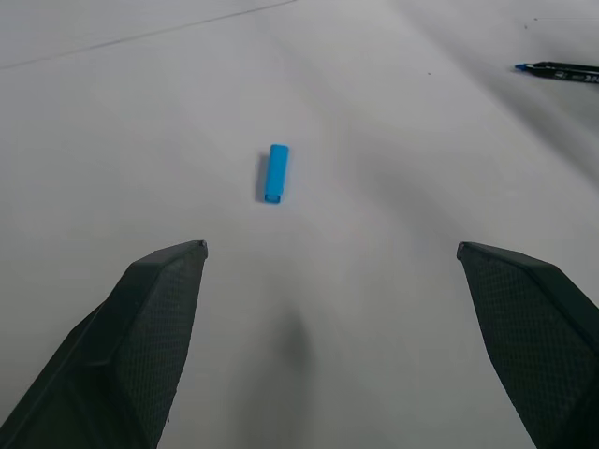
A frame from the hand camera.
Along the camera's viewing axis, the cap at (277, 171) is 7.5 inches out.
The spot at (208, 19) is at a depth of 11.3 inches.
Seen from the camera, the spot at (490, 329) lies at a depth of 3.4 inches.
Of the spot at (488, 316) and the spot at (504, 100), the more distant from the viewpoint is the spot at (504, 100).
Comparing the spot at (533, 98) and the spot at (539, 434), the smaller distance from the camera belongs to the spot at (539, 434).
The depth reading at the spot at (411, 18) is 12.2 inches.
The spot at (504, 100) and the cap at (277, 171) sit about 7.2 inches from each other.
